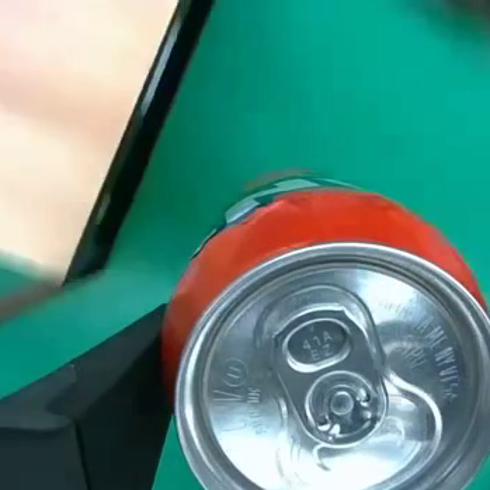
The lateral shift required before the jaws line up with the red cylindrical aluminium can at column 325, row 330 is 0.4 centimeters left.
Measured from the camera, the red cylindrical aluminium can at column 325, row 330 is 7.7 centimeters away.
